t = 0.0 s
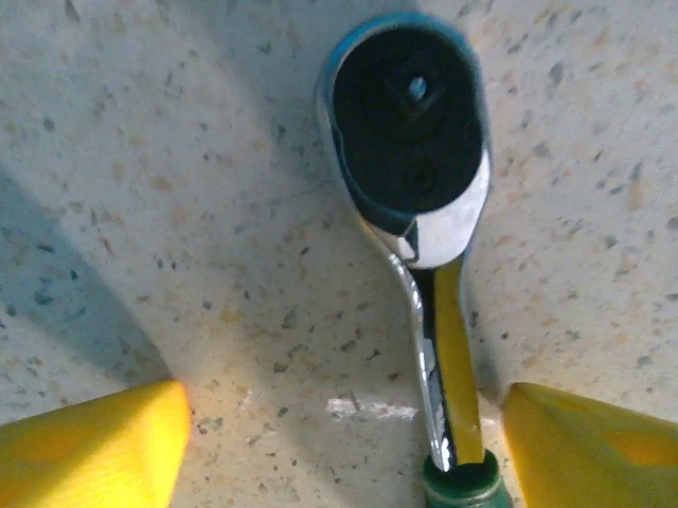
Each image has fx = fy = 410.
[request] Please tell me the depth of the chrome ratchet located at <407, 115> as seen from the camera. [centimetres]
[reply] 6.2 centimeters
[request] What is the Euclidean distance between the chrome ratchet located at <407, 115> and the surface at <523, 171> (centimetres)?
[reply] 3.2 centimeters
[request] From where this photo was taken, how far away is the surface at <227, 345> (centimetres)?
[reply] 9.0 centimeters
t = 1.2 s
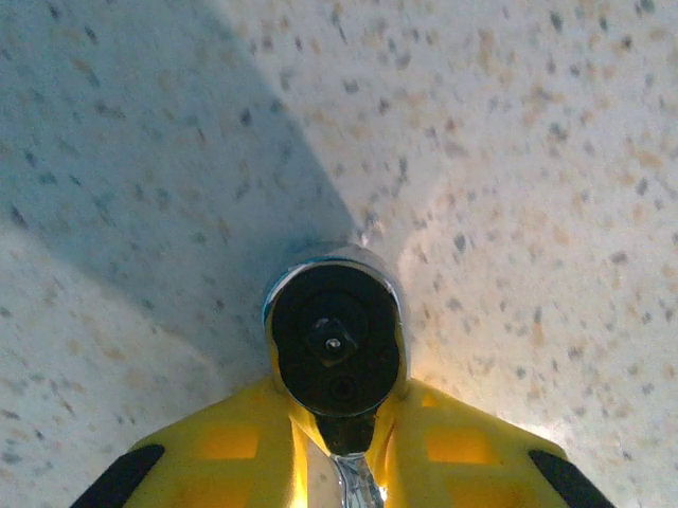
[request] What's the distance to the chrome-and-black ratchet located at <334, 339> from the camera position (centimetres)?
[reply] 7.0 centimeters
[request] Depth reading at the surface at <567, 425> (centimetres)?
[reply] 10.0 centimeters
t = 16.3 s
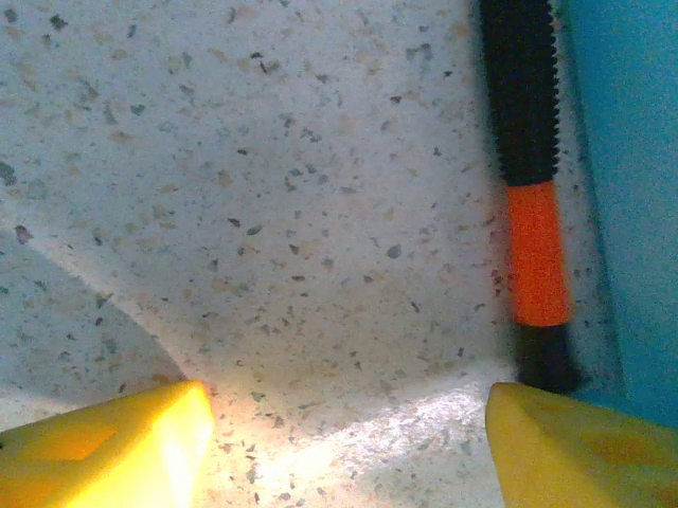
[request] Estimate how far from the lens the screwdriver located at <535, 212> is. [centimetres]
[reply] 9.3 centimeters
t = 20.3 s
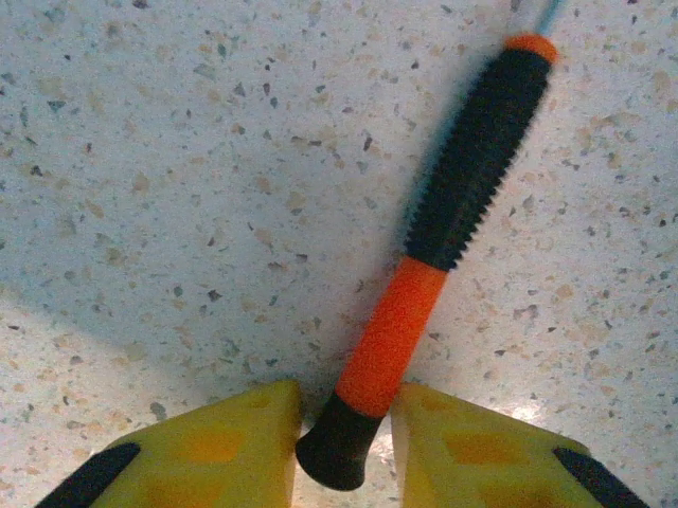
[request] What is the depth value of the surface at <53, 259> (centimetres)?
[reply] 8.4 centimeters
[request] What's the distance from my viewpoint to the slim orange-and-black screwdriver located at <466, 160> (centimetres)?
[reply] 8.0 centimeters
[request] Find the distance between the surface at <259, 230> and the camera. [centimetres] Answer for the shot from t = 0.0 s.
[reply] 8.4 centimeters
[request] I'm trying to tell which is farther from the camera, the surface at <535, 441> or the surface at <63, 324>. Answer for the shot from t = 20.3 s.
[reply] The surface at <63, 324>
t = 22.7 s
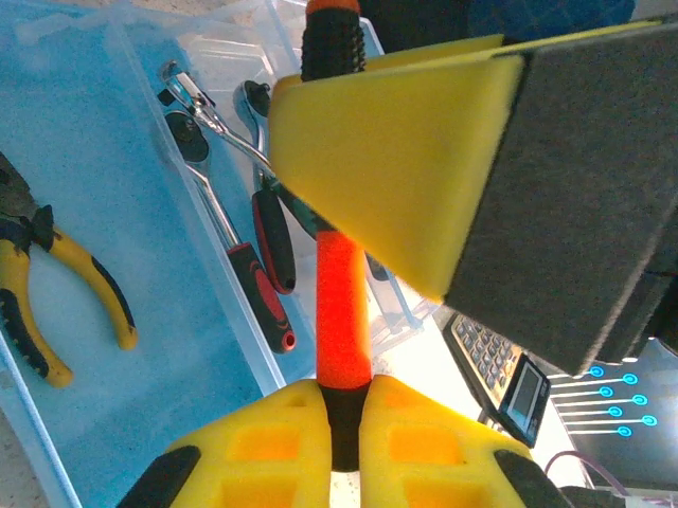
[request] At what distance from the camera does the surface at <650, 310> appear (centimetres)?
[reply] 8.0 centimeters
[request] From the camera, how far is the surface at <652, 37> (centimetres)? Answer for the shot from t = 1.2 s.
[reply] 7.8 centimeters
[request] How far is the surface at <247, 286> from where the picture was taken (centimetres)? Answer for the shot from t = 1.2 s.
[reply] 8.7 centimeters
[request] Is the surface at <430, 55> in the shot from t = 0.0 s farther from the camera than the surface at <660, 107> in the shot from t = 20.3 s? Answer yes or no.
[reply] No
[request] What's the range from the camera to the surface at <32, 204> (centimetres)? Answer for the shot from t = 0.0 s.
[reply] 8.3 centimeters
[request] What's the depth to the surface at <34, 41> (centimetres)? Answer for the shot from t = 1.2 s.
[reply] 7.4 centimeters
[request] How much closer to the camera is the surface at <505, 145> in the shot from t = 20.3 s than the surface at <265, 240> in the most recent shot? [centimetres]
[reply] 16.3 centimeters
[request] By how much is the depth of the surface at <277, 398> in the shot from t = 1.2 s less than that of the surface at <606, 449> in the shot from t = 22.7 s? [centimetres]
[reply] 57.7 centimeters
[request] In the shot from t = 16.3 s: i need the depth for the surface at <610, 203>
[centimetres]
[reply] 9.4 centimeters
